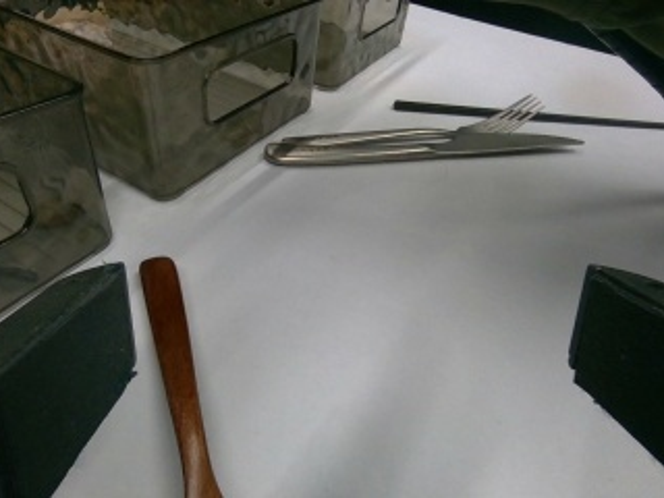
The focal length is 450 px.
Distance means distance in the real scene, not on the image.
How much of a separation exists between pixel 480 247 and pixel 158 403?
0.582 feet

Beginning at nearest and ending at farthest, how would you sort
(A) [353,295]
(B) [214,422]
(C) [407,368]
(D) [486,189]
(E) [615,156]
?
(B) [214,422] → (C) [407,368] → (A) [353,295] → (D) [486,189] → (E) [615,156]

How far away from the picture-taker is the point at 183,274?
0.207 meters

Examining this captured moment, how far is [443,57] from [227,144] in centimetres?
27.7

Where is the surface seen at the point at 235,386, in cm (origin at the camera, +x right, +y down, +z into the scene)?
(-3.7, 5.3, 17.1)

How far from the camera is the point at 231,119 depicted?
255mm

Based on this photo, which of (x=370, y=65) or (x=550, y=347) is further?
(x=370, y=65)

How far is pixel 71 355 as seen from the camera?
0.224 feet

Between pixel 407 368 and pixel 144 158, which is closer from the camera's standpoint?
pixel 407 368

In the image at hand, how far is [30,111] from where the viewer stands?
15.1 centimetres

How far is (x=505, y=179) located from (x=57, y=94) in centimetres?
25.7

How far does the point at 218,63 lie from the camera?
223 mm

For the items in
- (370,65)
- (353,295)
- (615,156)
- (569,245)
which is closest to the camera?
(353,295)

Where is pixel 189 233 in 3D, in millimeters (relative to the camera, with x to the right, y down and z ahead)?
(-73, -8, 227)

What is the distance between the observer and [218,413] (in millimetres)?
163

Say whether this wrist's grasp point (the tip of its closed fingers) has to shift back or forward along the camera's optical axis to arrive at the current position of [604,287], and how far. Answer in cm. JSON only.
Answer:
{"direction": "back", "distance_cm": 3.7}

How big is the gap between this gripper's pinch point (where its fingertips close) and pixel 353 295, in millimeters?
99

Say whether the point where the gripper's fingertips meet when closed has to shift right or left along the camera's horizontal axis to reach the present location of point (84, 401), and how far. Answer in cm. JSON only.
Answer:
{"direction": "left", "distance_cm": 4.5}

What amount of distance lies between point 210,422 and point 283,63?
22.4 cm

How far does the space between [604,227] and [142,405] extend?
0.271 metres

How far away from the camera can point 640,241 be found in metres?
0.271

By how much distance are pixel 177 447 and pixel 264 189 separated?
0.149 m

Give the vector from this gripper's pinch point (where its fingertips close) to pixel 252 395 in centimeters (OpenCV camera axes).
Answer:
(-3.5, 4.8, 5.6)

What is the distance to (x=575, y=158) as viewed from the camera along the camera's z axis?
331 mm

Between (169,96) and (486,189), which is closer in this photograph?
(169,96)

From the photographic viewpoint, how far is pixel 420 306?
0.214 metres

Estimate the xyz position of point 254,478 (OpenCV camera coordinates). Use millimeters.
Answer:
(-26, 77, 149)
